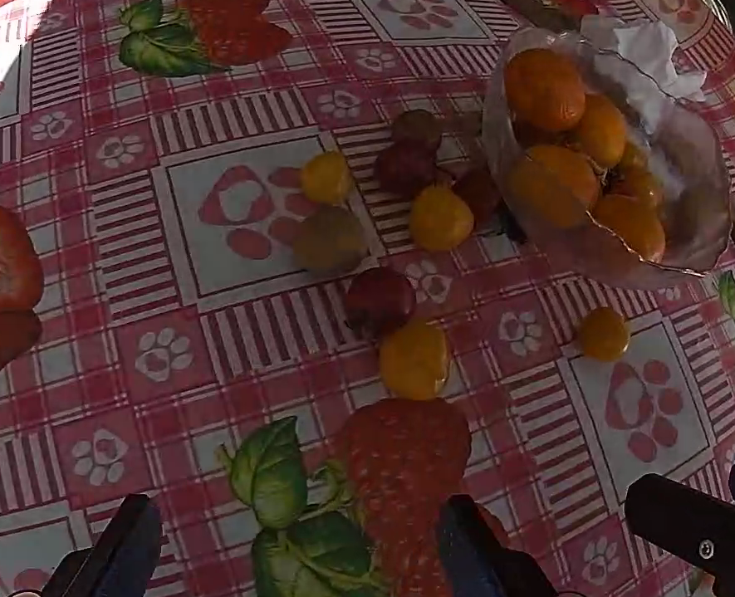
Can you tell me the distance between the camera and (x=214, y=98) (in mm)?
209

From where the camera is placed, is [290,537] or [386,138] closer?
[290,537]

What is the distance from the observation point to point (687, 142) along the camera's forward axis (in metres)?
0.215

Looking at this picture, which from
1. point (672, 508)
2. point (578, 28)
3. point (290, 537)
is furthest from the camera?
point (578, 28)

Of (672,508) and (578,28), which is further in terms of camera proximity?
(578,28)

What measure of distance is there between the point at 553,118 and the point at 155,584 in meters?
0.222

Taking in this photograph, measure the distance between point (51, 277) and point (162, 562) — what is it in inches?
4.26

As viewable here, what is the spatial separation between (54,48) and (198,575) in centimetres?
25.7

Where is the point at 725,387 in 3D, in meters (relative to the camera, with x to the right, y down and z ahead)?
(0.179, 0.036, 0.207)

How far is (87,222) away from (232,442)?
0.101 metres

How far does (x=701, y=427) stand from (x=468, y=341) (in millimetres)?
124

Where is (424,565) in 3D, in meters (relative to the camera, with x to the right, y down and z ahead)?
(0.021, 0.085, 0.149)

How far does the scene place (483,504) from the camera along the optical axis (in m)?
0.161

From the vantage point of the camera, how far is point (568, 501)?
16.8cm

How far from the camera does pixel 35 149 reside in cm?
18.2

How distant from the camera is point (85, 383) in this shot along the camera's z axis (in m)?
0.149

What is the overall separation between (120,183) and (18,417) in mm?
97

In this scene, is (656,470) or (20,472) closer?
(20,472)

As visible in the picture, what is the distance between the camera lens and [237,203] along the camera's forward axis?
0.618ft

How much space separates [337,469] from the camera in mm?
156

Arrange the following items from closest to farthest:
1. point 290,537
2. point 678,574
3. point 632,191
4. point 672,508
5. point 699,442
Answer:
point 672,508 < point 290,537 < point 678,574 < point 699,442 < point 632,191

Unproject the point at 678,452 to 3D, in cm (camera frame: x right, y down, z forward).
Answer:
(13.7, 6.0, 18.7)

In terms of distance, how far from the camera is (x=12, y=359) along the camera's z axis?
146mm
